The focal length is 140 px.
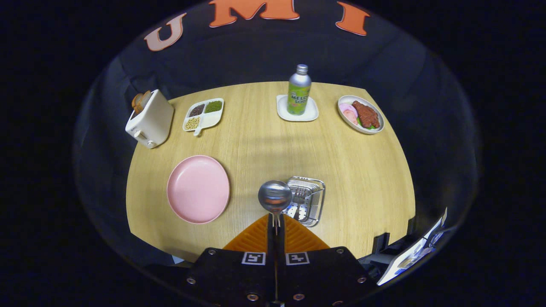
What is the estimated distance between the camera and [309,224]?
0.951 ft

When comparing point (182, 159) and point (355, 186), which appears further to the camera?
point (182, 159)

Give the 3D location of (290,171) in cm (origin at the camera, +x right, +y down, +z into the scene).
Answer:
(3.6, 3.7, 35.5)

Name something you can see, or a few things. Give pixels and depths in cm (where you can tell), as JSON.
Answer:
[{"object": "wire cutlery holder", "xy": [316, 201]}, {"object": "round wooden table", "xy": [264, 140], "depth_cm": 40.0}, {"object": "green bottle", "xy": [298, 90], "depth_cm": 32.2}, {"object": "metal spoon", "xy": [275, 197]}, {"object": "pink plate", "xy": [198, 188], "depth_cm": 33.4}, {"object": "white toaster", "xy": [150, 119]}]

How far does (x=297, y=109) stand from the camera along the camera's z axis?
0.403 metres

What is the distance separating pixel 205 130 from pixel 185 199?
0.268 m

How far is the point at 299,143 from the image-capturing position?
39.0 centimetres

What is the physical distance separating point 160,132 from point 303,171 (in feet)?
1.677

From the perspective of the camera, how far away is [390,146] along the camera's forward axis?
1.236 ft

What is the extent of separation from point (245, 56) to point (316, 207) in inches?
27.95

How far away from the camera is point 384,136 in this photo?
1.296 ft

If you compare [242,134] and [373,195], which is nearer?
[373,195]

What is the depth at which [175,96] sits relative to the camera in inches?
26.03

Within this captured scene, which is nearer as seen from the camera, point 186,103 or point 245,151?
point 245,151

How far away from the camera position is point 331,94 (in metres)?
0.487

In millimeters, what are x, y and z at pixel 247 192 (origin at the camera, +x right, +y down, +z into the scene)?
(-72, 94, 336)

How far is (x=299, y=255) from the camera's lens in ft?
0.206

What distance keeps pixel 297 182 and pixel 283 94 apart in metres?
0.389
